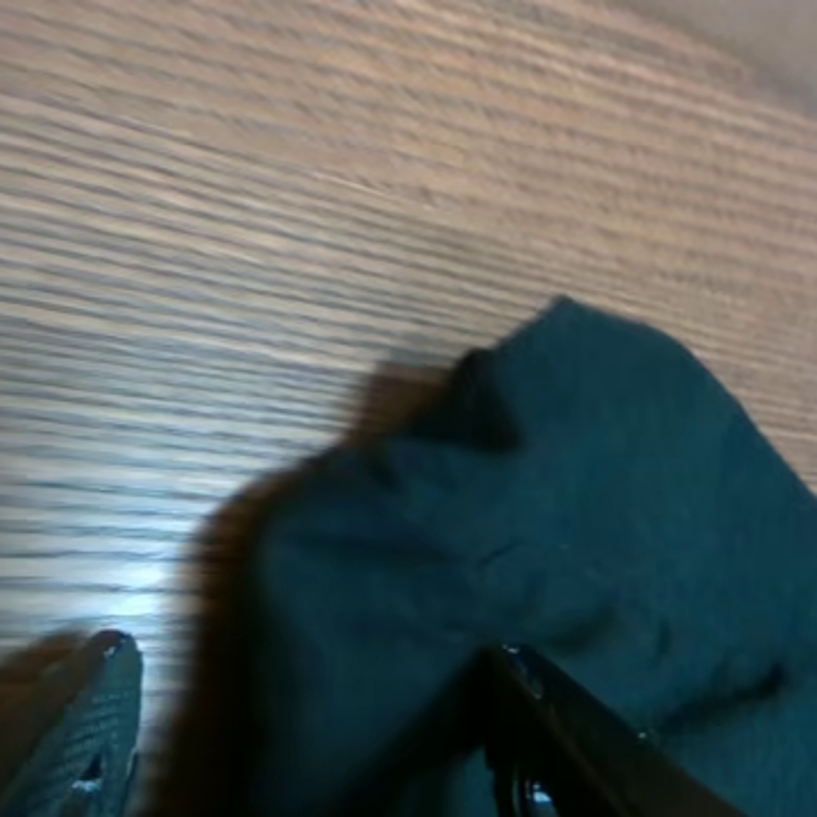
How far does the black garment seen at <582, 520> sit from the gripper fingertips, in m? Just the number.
0.065
